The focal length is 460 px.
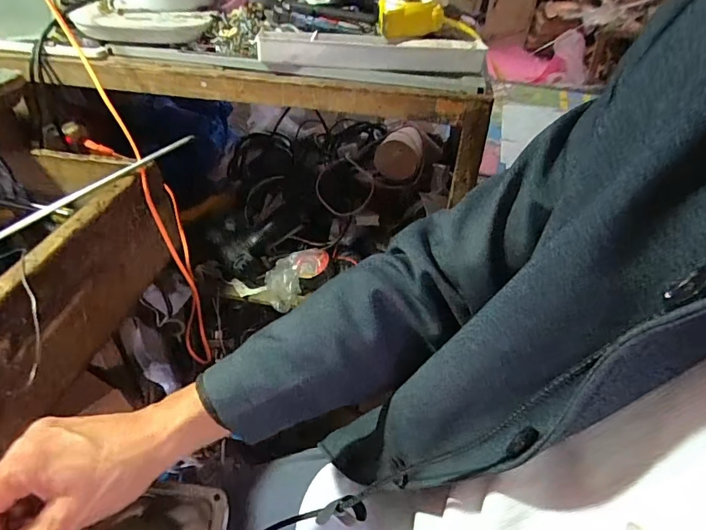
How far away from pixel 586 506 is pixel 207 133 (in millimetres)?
823

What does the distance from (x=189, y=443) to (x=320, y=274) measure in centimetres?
48.2

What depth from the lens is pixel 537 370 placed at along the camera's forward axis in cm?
25.1

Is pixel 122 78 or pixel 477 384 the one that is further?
pixel 122 78

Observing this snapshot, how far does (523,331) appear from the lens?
0.823 ft

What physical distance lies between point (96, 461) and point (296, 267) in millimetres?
496

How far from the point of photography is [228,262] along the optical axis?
0.823 meters

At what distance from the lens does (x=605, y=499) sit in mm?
243

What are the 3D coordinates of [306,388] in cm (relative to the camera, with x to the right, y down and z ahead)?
(-3.5, 9.4, 35.2)

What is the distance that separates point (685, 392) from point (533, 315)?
7.2cm

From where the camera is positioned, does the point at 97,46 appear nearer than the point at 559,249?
No

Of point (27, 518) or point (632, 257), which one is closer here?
point (632, 257)

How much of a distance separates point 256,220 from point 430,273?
2.089 feet

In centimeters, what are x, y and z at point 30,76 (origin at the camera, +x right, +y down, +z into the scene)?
(-41.2, -24.1, 59.2)

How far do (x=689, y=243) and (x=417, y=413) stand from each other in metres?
0.202

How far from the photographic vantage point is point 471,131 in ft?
1.748

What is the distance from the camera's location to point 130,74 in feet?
1.867

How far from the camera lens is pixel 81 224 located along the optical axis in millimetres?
437

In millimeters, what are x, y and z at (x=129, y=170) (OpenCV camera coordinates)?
(-242, -102, 501)

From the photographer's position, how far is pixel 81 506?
307 mm

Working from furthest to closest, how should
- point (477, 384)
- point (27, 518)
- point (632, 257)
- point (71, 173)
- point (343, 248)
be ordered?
point (343, 248)
point (71, 173)
point (27, 518)
point (477, 384)
point (632, 257)

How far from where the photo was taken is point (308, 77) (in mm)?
551

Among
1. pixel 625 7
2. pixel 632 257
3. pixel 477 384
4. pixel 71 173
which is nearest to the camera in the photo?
pixel 632 257
